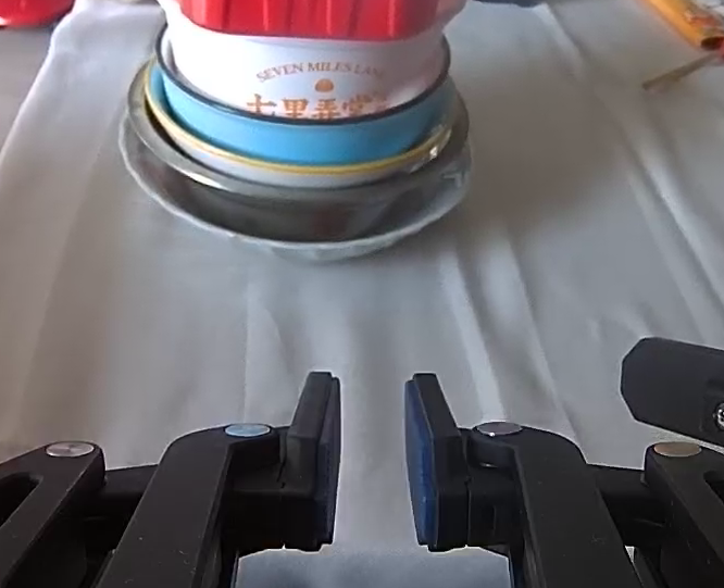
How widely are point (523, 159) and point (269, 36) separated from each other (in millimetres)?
255

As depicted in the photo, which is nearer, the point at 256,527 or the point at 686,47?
the point at 256,527

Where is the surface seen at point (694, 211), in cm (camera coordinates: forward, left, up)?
(48.3, -21.0, 4.8)

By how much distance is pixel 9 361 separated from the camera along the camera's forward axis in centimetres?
33.8

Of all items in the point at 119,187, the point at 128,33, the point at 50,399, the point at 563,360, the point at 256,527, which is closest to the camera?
the point at 256,527

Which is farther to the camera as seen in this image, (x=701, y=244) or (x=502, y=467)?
(x=701, y=244)

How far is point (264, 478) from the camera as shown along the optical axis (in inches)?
4.02

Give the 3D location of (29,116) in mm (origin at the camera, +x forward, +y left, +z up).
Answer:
(472, 209, 107)

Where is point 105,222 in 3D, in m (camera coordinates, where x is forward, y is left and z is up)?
(0.413, 0.135, 0.036)

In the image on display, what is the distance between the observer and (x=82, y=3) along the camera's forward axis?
59.4 centimetres

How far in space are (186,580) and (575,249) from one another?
1.309 feet

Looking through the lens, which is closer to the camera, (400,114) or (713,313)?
(400,114)

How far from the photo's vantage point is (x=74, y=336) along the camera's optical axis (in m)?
0.355

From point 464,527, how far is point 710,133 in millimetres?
535

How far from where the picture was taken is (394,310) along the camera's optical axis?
0.395 meters

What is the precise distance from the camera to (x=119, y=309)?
0.371m

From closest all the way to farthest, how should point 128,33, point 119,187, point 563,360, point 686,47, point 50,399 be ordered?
point 50,399
point 563,360
point 119,187
point 128,33
point 686,47

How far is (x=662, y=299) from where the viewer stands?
0.422 m

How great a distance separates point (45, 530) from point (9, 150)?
422mm

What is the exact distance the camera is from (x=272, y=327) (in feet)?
1.238

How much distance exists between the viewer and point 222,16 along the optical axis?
0.282m

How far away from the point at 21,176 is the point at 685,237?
1.282ft

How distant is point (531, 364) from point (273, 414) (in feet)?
0.405
